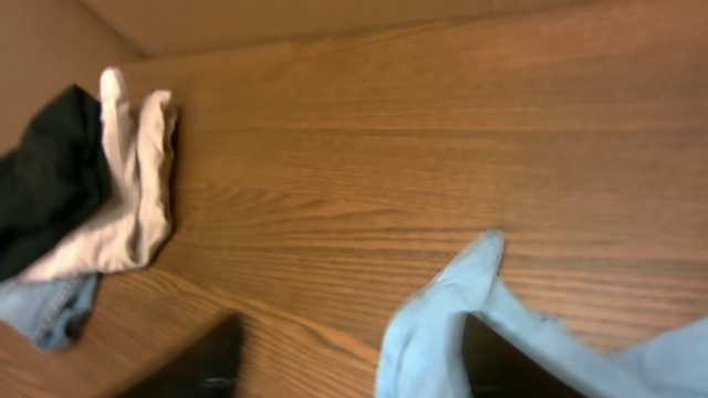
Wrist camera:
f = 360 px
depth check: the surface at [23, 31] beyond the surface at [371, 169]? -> Yes
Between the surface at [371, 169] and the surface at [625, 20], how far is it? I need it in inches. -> About 11.0 in apart.
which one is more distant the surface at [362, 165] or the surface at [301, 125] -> Farther: the surface at [301, 125]
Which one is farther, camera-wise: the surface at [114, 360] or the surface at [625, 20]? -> My answer is the surface at [114, 360].
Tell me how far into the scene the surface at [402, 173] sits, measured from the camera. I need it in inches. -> Estimated at 14.1 in.
